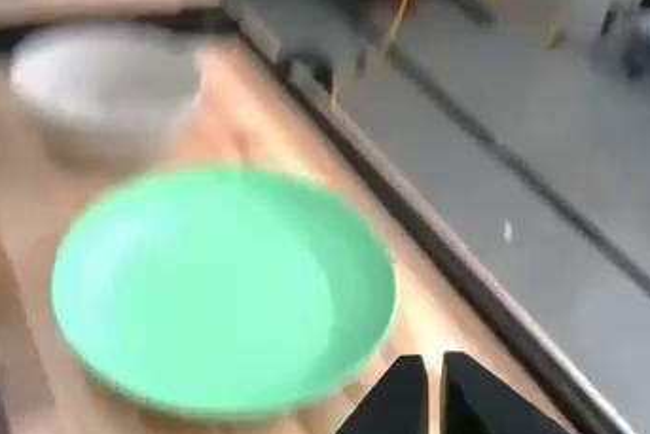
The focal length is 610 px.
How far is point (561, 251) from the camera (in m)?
2.13
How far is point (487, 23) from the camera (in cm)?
340.1
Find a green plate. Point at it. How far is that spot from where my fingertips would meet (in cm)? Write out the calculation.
Where the fingertips would meet: at (426, 377), depth ≈ 10.9 cm
Green plate: at (226, 273), depth ≈ 49.8 cm
Ahead = object depth - fingertip depth = 49.8 - 10.9 = 38.9 cm
Right of the fingertips ≈ -12.5 cm
Down from the fingertips ≈ -1.8 cm
Straight-line distance = √(ahead² + right² + down²) = √(38.9² + (-12.5)² + (-1.8)²) = 40.9 cm
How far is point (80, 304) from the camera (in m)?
0.43
